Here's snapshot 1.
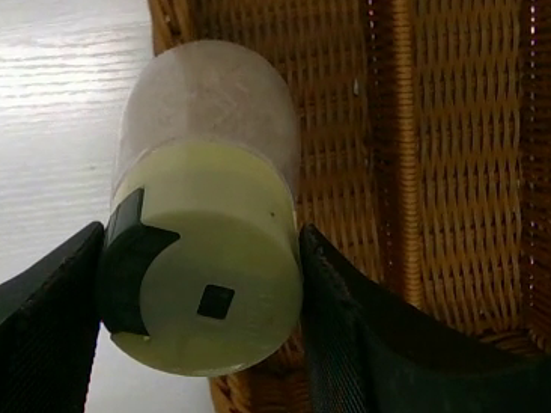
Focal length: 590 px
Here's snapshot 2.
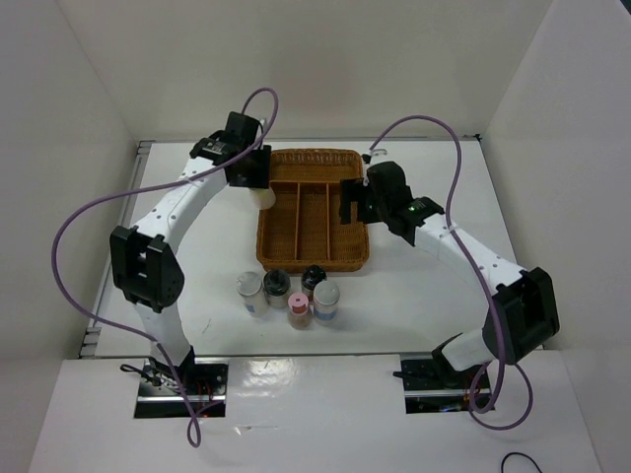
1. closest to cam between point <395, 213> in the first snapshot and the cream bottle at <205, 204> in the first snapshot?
the cream bottle at <205, 204> in the first snapshot
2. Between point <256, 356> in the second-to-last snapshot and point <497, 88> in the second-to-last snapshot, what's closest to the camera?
point <256, 356> in the second-to-last snapshot
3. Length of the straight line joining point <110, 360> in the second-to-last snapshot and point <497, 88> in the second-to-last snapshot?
around 267 millimeters
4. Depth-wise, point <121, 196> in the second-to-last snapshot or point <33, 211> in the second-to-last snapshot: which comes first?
point <121, 196> in the second-to-last snapshot
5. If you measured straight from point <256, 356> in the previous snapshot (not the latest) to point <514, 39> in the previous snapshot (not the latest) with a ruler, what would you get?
around 256 millimeters
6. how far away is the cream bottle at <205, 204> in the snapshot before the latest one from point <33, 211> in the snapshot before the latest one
around 228 millimeters
